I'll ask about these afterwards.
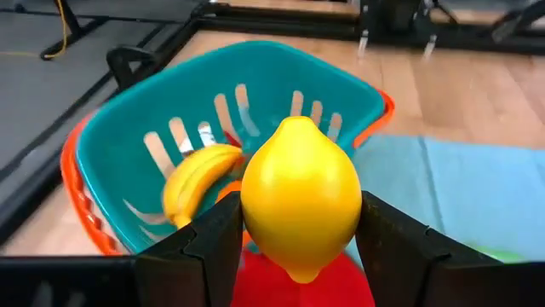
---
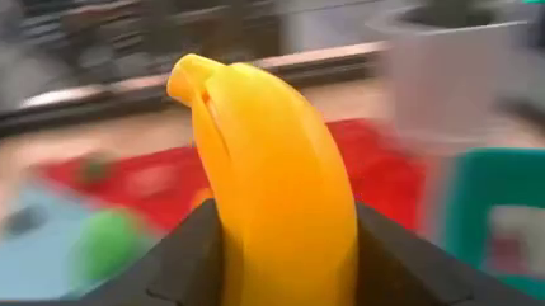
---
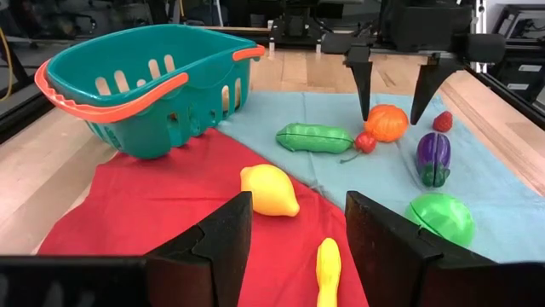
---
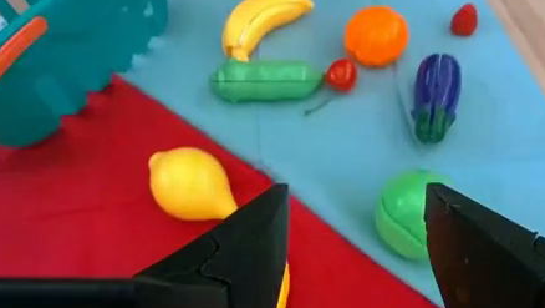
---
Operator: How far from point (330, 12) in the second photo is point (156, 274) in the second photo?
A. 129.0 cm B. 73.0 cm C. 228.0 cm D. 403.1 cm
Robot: D.
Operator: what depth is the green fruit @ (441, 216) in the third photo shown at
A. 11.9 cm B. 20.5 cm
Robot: B.
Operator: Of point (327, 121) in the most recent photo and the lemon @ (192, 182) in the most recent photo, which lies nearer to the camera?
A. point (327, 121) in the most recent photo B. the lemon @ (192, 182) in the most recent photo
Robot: B.
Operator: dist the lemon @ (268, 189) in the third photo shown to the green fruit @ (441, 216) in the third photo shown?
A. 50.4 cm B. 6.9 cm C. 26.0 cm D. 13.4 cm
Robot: D.
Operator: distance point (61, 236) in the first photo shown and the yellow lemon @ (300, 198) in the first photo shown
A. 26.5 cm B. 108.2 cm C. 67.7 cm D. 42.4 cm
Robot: A.
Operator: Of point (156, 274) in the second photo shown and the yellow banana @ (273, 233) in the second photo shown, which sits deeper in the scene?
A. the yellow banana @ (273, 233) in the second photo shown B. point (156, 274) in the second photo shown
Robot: A.
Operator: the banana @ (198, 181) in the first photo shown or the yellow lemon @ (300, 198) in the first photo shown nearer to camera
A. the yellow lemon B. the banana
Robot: A.
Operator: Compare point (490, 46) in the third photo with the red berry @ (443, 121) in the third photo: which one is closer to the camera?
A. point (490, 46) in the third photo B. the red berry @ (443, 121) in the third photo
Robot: A.
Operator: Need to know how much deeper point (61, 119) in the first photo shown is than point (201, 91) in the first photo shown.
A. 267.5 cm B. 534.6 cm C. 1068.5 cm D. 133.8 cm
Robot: D.
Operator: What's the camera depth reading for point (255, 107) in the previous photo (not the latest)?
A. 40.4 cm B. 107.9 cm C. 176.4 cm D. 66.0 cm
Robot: A.
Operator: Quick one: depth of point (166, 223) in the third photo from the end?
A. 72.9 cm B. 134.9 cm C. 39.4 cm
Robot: C.
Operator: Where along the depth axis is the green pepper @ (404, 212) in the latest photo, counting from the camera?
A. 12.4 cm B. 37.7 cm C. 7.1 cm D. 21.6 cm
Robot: D.
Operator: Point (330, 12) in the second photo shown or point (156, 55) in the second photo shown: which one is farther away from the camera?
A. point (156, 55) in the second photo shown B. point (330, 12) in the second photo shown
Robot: B.
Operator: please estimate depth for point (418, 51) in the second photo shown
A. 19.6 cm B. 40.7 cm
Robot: B.
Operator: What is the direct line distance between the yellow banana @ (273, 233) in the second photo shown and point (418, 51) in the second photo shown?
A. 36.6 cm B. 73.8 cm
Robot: A.
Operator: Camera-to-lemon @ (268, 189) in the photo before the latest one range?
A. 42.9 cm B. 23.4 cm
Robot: B.
